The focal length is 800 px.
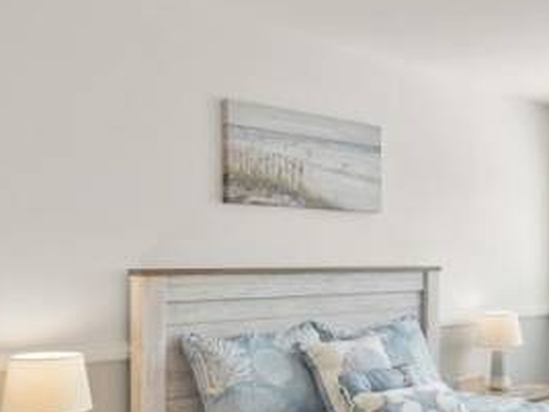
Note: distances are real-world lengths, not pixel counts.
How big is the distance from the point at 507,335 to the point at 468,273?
1.61ft

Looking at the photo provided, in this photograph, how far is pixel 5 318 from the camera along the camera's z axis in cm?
293

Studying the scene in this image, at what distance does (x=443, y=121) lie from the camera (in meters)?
4.47

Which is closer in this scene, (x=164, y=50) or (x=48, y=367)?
(x=48, y=367)

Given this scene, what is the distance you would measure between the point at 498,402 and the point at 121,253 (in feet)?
5.70

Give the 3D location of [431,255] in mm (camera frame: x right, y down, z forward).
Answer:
(884, 276, 4363)

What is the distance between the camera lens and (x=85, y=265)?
10.2 feet

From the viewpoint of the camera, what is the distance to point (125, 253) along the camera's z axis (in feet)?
10.6

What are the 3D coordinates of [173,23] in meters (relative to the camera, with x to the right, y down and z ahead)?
(-0.39, -0.73, 3.42)

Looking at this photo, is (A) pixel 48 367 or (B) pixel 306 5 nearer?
(A) pixel 48 367

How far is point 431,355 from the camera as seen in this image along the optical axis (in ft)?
13.0

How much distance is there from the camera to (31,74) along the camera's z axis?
305 cm

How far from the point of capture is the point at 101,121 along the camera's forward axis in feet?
10.5

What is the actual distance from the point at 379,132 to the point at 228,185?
39.0 inches

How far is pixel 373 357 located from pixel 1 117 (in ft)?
5.43

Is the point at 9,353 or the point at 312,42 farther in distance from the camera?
the point at 312,42

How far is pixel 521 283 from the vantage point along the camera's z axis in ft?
16.0

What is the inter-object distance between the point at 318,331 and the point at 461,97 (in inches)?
73.0

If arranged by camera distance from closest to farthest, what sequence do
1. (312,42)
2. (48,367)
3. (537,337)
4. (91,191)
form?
(48,367) → (91,191) → (312,42) → (537,337)

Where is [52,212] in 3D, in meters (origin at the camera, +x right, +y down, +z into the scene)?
(-0.78, 0.03, 3.06)

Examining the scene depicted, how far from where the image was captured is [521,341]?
4.29 meters

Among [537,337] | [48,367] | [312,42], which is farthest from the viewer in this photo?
[537,337]

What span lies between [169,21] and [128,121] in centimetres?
46
